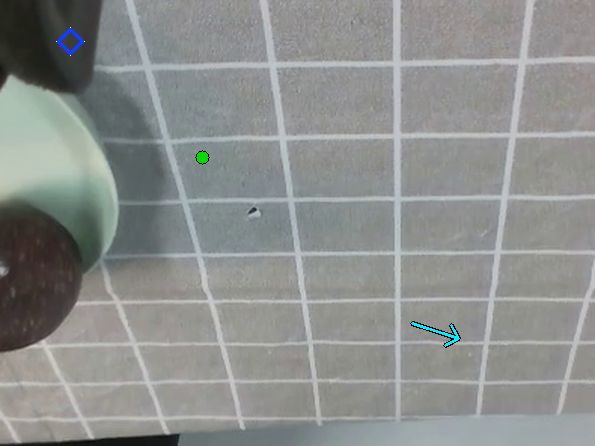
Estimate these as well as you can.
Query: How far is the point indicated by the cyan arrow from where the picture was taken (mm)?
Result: The range from the camera to the point indicated by the cyan arrow is 505 mm.
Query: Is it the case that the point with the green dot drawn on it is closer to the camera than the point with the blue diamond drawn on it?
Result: no
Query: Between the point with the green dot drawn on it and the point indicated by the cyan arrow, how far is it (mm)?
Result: The distance separating the point indicated by the cyan arrow and the point with the green dot drawn on it is roughly 188 mm.
